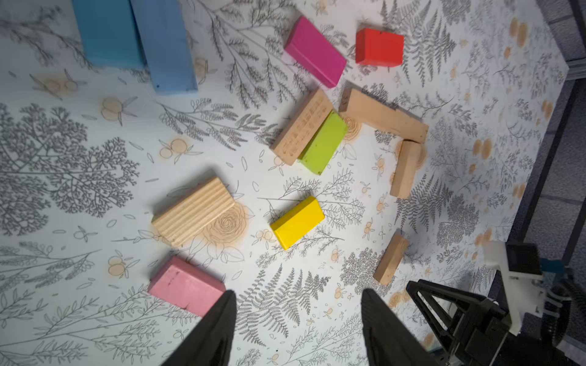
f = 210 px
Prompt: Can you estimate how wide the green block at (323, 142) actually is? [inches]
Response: Roughly 1.2 inches.

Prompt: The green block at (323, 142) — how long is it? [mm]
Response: Somewhere around 63 millimetres.

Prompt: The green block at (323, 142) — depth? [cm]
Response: I'd estimate 21.6 centimetres.

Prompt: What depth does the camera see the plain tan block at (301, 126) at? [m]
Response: Around 0.202 metres.

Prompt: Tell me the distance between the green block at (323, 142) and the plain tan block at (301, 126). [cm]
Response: It's about 3.0 centimetres.

